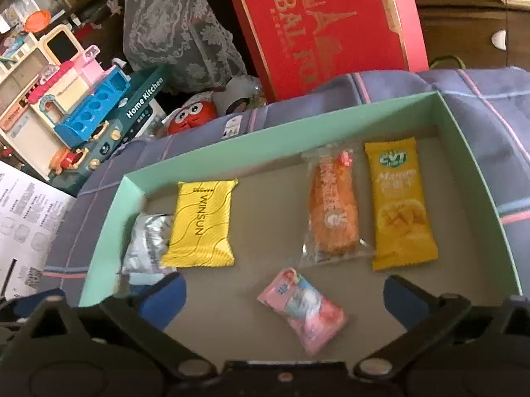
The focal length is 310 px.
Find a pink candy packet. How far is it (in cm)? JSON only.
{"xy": [303, 309], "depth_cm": 22.1}
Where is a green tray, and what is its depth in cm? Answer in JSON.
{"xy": [480, 177], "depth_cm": 18.7}
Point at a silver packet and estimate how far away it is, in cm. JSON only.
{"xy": [147, 243], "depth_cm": 30.3}
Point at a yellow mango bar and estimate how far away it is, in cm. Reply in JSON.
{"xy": [399, 211], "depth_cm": 24.1}
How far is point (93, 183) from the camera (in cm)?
51.5
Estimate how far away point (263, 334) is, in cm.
23.5
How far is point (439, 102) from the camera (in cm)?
24.6
